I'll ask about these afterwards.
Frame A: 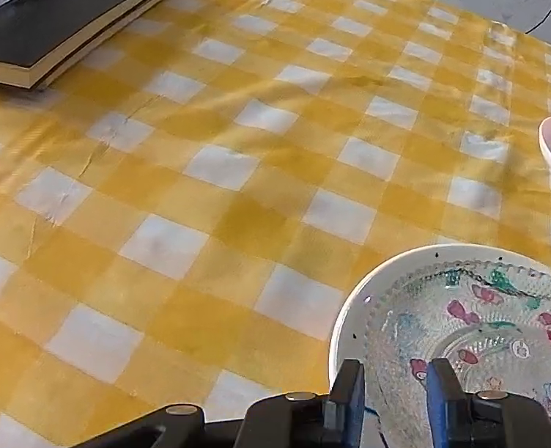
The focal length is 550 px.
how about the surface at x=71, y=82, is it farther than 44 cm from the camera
no
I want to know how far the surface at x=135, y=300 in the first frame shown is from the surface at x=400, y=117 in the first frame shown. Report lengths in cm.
Looks like 19.8 cm.
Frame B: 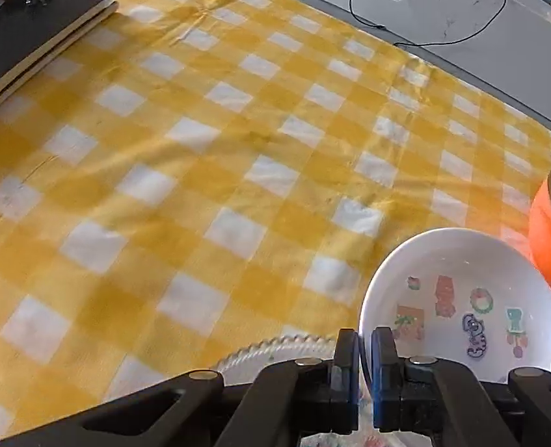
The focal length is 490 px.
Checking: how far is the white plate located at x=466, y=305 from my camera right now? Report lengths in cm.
Its depth is about 18.0 cm.
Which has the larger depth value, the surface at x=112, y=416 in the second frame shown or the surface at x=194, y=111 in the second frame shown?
The more distant is the surface at x=194, y=111 in the second frame shown.
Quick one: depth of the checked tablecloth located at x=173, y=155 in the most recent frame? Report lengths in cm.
That's 29.8 cm.
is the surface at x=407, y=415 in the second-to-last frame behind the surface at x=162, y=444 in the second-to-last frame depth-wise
yes
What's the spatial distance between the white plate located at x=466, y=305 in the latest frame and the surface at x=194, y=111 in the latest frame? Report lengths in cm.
22.7 cm or so.
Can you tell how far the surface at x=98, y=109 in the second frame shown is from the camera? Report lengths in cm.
30.5 cm, roughly.
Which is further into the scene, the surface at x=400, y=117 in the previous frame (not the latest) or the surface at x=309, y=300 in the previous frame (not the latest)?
The surface at x=400, y=117 in the previous frame (not the latest) is the more distant one.
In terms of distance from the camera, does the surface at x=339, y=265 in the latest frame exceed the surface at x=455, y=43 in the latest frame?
no
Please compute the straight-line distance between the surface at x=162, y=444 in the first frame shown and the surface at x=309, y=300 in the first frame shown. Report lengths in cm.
Somewhere around 13.1 cm.
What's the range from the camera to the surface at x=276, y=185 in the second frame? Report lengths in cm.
Its depth is about 30.5 cm.
